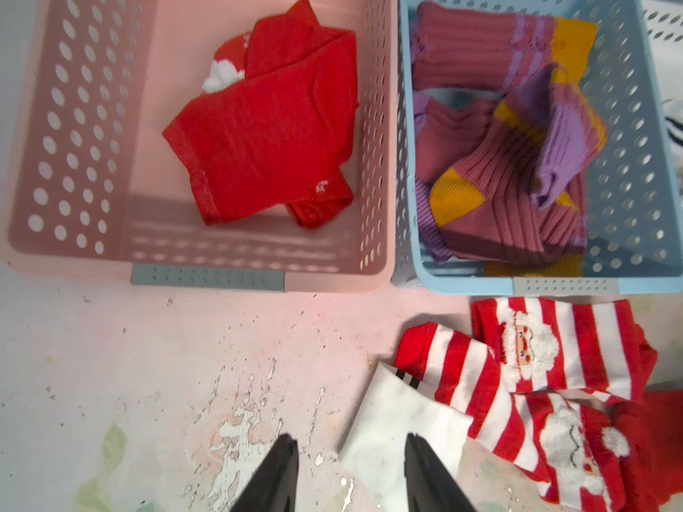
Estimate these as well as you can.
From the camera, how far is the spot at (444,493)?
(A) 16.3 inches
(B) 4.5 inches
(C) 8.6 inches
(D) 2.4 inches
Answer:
D
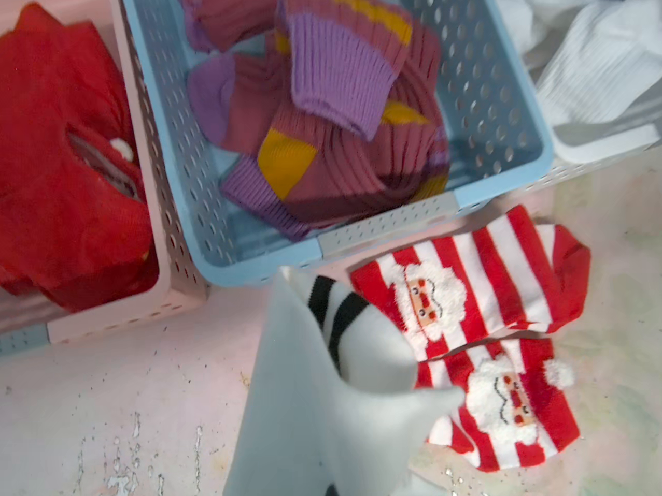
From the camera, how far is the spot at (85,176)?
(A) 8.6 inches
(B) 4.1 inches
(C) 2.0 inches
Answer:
A
